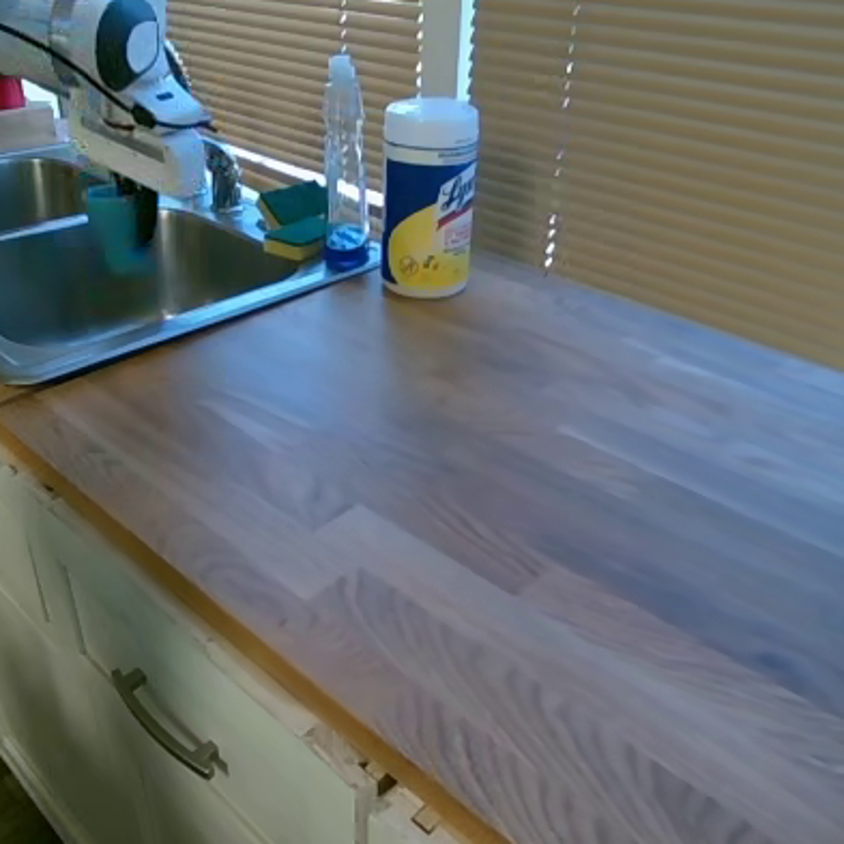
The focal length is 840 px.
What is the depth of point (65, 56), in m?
0.78
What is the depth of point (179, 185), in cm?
92.4
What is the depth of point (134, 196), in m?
1.00
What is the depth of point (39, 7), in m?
0.76
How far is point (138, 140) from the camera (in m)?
0.93
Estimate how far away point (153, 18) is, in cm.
82.1
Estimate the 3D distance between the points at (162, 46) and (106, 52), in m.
0.13
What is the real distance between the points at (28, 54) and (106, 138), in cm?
18.0
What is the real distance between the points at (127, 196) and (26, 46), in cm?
24.1
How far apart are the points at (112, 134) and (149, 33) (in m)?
0.17
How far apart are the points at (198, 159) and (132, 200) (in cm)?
13.0
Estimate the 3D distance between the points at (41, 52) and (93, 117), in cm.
18.5
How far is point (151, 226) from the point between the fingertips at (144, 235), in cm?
1.8
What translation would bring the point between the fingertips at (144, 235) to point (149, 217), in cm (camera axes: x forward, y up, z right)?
-2.5, 1.5, 1.2
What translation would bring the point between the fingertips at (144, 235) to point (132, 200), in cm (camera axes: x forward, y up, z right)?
-3.7, 3.3, -0.6
